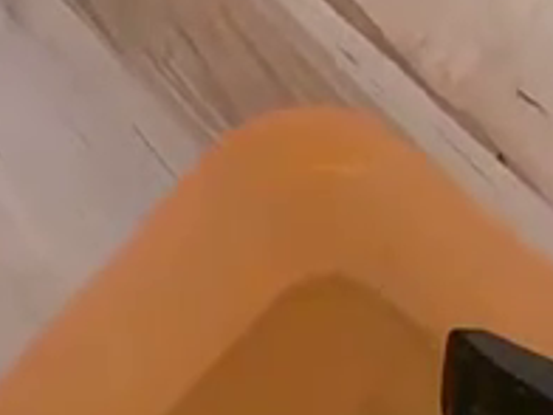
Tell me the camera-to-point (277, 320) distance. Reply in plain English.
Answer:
19.8 centimeters or so.
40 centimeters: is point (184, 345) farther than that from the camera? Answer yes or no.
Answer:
no
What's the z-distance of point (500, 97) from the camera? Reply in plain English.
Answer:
Somewhere near 20.6 centimeters.
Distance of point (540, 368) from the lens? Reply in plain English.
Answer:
Roughly 9.9 centimeters.
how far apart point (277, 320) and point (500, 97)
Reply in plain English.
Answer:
About 6.7 centimeters, straight-line.
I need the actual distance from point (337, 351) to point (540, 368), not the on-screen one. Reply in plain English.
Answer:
Looks like 9.8 centimeters.
